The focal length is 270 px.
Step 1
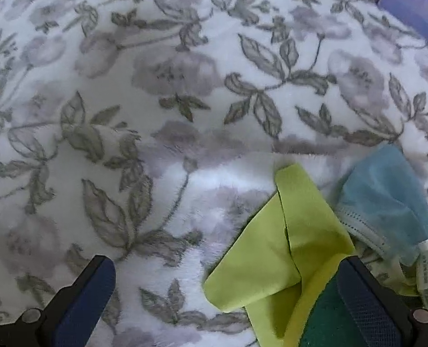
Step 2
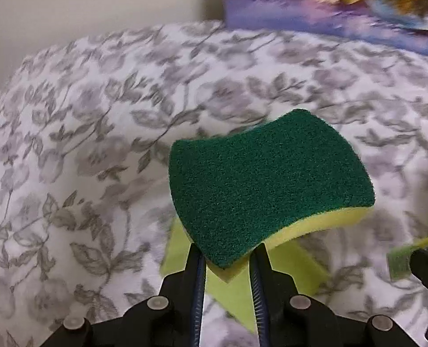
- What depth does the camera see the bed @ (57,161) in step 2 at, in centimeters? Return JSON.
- {"estimate_cm": 32.5}
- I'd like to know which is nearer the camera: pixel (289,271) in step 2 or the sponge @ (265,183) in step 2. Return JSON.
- {"estimate": "sponge @ (265,183) in step 2"}
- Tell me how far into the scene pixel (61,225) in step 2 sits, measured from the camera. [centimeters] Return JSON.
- {"estimate_cm": 27.6}
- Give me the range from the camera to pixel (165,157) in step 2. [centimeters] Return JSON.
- {"estimate_cm": 30.4}
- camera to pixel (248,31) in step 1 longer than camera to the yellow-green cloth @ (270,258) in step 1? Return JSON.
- {"estimate": true}
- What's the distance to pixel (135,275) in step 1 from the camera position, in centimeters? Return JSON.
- {"estimate_cm": 16.9}
